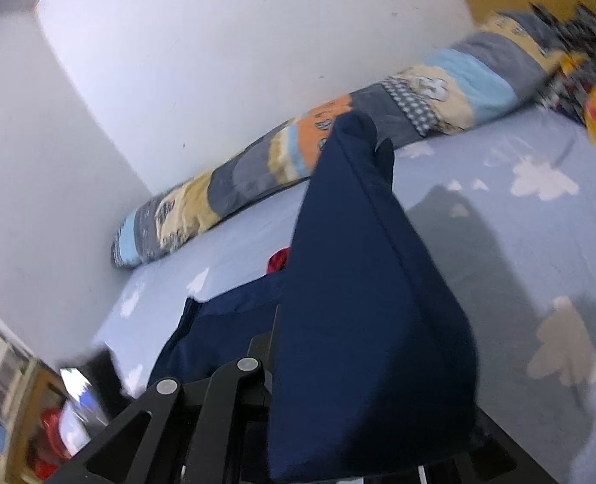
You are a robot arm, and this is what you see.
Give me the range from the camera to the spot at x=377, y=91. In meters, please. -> 0.547 m
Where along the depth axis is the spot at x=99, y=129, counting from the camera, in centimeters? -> 97.6 cm
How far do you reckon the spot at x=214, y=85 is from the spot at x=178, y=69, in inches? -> 7.4 in
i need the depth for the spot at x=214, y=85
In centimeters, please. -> 92.3 cm
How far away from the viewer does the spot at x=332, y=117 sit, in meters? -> 0.616 m
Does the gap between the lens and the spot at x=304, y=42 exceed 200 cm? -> no
